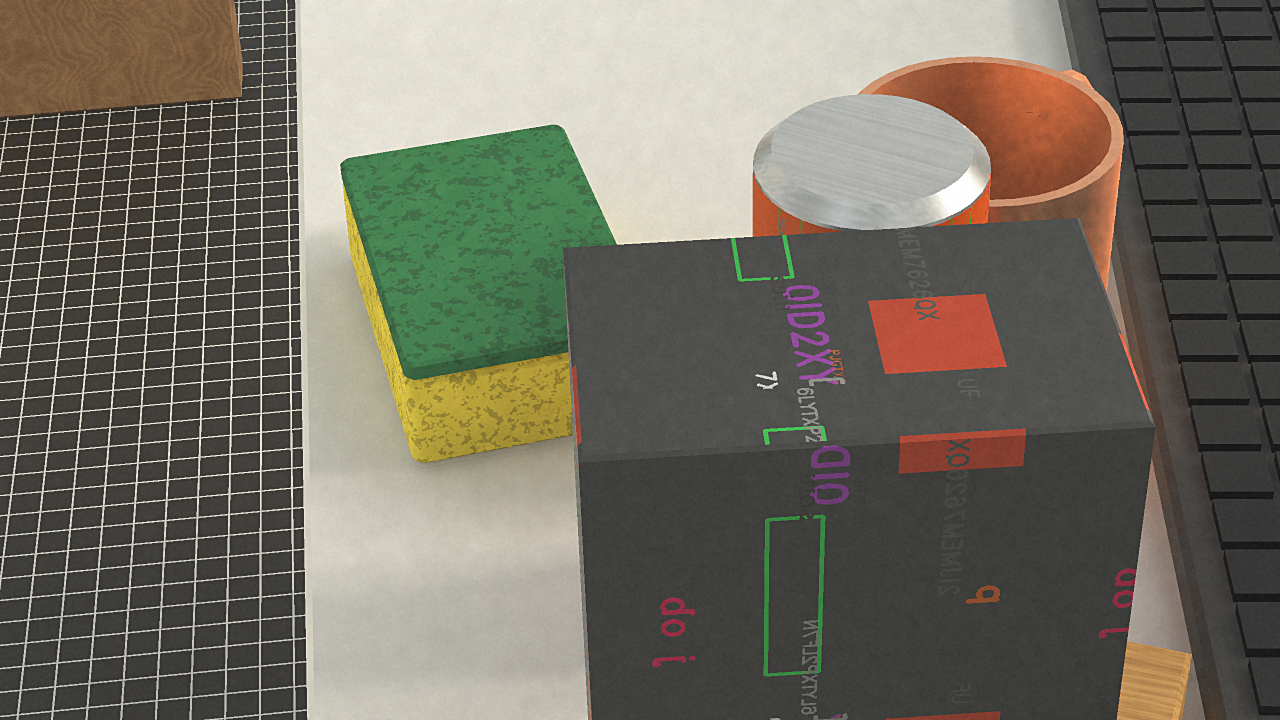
1. depth from camera for the point at (1115, 15)
No need to be exact.
826 mm
2. In the actual world, the point at (1115, 15) is how far from the sponge at (472, 283)? No need to be exact.
267 mm
3. Depth to the sponge at (472, 283), please. No need to be exact.
683 mm
4. How far apart, point to point, are the point at (1258, 332) and the point at (920, 146)? No need to be exact.
178 mm
5. Say the depth of the point at (978, 262). No need to be exact.
465 mm
6. how far apart the point at (978, 262) and the point at (1177, 669)
No need to be exact.
156 mm
7. From the camera, how far is the point at (920, 146)? No need to be exact.
552 mm
8. Need to know the nearer one: the point at (1258, 332) or the point at (1177, 669).
the point at (1177, 669)
